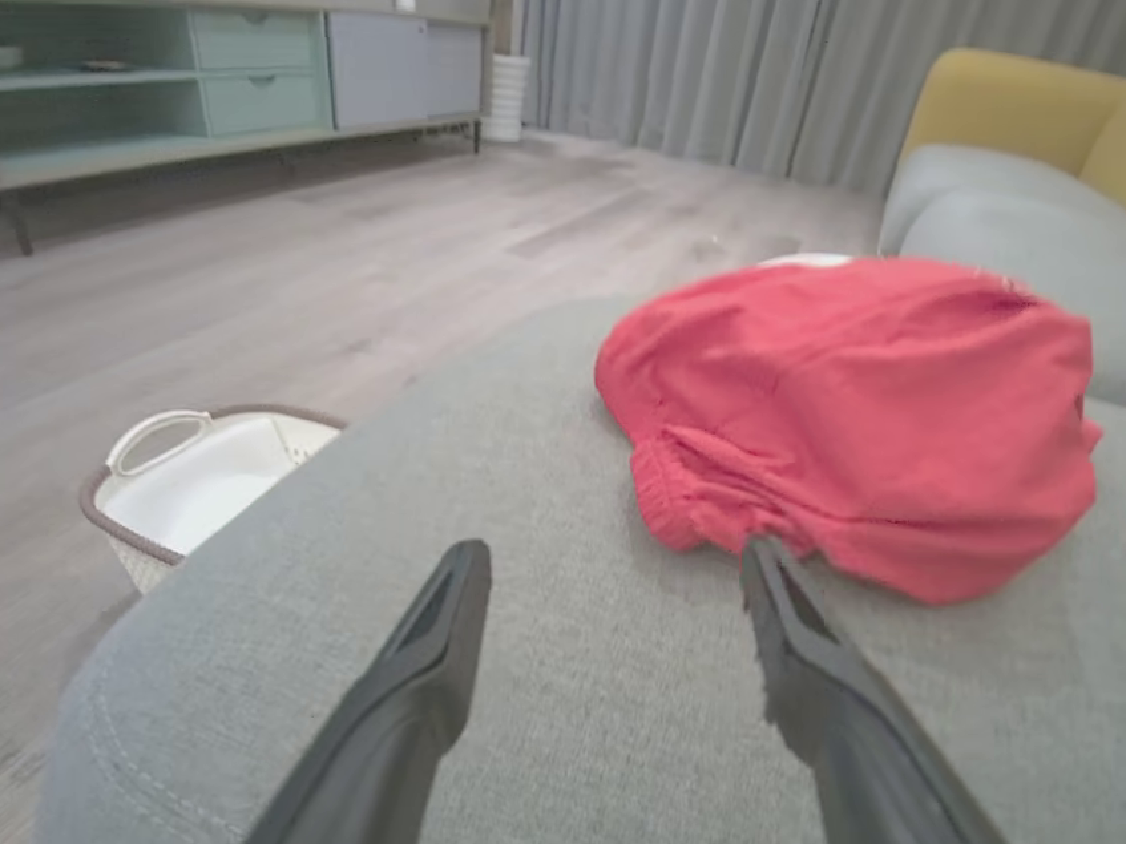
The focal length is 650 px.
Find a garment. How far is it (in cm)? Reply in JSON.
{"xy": [844, 402], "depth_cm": 23.7}
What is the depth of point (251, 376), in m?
1.082
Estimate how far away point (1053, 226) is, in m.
1.068
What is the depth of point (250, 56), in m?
1.671
